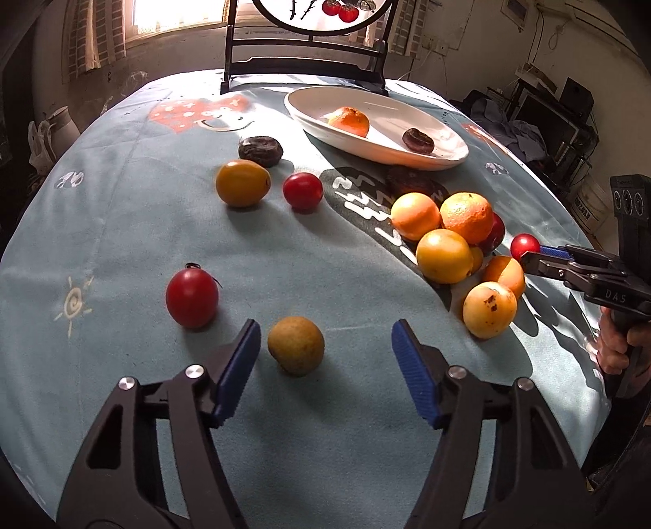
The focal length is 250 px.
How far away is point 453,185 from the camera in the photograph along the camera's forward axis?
267 mm

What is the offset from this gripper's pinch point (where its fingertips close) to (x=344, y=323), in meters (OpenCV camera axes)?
(0.011, 0.003, 0.011)

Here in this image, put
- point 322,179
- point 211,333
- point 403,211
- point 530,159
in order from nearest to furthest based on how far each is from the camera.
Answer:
point 211,333
point 403,211
point 322,179
point 530,159

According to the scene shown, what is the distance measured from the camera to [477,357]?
0.445 feet

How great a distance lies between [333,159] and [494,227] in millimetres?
170

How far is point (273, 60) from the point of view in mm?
401

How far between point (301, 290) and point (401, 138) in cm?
27.3

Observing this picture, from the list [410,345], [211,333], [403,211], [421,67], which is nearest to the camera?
[410,345]

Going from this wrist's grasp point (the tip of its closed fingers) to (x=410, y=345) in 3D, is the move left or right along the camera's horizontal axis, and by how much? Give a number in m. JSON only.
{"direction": "right", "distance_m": 0.034}

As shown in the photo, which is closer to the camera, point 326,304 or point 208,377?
point 208,377

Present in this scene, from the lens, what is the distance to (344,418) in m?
0.107

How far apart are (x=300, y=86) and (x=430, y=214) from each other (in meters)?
0.437

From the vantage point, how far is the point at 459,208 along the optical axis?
0.162 metres

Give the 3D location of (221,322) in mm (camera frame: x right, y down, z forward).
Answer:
(-58, 36, 128)

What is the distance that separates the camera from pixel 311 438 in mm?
98

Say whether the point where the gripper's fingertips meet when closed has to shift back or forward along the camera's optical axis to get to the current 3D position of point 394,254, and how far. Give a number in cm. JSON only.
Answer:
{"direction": "forward", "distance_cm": 5.2}

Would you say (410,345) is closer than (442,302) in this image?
Yes

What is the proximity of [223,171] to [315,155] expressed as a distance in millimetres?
112

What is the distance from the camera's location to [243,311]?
13.5 cm

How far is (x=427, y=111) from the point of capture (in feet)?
1.510

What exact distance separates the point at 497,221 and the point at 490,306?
9.9 cm

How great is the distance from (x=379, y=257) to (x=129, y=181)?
0.782ft

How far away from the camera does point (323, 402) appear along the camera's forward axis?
4.37 inches

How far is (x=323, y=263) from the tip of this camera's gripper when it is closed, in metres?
0.047

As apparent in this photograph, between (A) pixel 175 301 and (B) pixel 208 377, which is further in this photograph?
(A) pixel 175 301

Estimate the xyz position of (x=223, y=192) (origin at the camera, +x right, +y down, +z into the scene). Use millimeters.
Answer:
(-75, -48, 169)

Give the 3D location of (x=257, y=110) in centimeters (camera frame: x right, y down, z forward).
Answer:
(-9.9, -21.5, 30.9)
